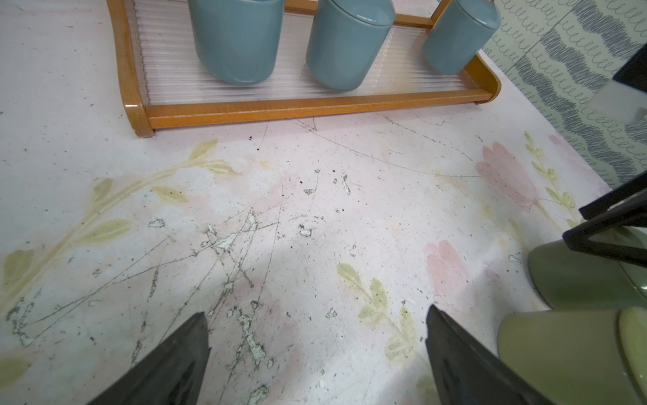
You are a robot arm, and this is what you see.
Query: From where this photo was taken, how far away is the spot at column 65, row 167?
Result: About 16.3 cm
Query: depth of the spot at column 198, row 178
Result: About 18.9 cm
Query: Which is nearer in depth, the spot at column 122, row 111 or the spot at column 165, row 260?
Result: The spot at column 165, row 260
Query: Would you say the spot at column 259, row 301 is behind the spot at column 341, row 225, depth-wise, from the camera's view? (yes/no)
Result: No
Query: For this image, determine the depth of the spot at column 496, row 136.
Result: About 36.8 cm
